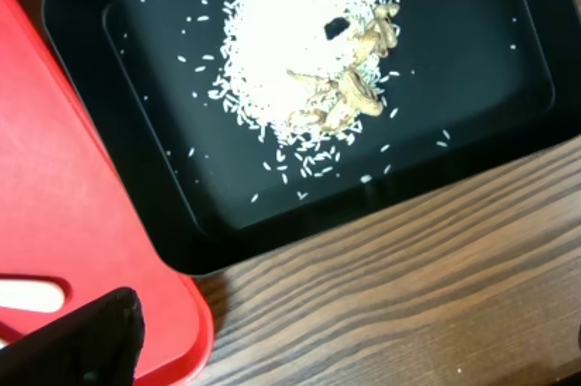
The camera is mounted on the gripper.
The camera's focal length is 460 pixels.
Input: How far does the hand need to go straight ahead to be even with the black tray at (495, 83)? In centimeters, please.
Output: approximately 20.1 centimeters
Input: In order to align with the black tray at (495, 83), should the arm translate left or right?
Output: right
